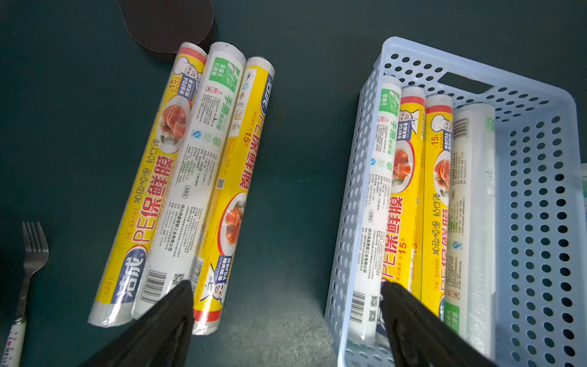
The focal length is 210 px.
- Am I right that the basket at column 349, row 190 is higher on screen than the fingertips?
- Yes.
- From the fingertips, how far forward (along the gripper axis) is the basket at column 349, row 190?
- Counting only the direction the gripper points, the basket at column 349, row 190 is ahead of the jaw tips by 0.159 m.
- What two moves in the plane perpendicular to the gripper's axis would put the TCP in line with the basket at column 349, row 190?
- To center the basket at column 349, row 190 on the tool axis, the gripper moves 0.072 m to the right and 0.039 m down.
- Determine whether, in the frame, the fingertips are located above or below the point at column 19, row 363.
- In the frame, the fingertips are above the point at column 19, row 363.
